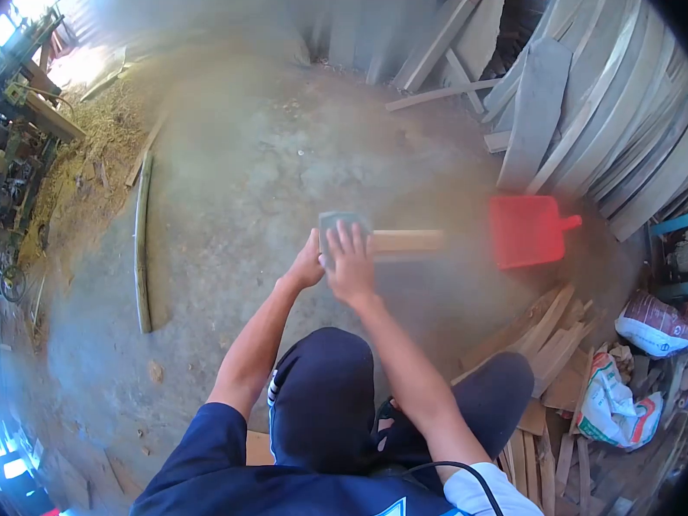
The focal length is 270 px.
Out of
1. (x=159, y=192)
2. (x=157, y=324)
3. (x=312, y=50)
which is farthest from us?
(x=312, y=50)

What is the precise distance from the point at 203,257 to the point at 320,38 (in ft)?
3.239

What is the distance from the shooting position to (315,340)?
38.5cm

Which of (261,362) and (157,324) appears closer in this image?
(261,362)

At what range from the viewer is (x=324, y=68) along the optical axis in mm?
871

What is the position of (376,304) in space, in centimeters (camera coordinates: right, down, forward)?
(5.9, 8.4, 47.9)

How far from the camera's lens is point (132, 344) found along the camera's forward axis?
65.5 centimetres

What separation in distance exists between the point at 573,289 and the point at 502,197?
51.3cm

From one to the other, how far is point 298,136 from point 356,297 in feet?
2.037

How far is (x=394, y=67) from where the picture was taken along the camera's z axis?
862mm

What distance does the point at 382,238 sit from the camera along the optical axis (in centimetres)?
79.0

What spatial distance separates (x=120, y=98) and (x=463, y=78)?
1.542m

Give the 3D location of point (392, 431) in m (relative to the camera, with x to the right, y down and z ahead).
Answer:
(0.136, 0.463, 0.599)

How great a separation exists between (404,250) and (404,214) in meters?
0.119

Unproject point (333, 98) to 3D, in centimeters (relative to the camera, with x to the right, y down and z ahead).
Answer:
(-3.2, -59.4, 86.4)

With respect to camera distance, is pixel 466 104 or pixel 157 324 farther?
pixel 466 104

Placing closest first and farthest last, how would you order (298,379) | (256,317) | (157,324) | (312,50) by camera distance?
(298,379)
(256,317)
(157,324)
(312,50)

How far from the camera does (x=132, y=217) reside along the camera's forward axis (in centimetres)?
72.3

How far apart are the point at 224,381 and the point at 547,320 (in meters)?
0.966

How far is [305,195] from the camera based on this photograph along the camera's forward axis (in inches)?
31.50

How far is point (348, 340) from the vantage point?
0.381 meters

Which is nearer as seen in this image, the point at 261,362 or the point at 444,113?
the point at 261,362

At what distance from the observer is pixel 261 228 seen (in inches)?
30.25
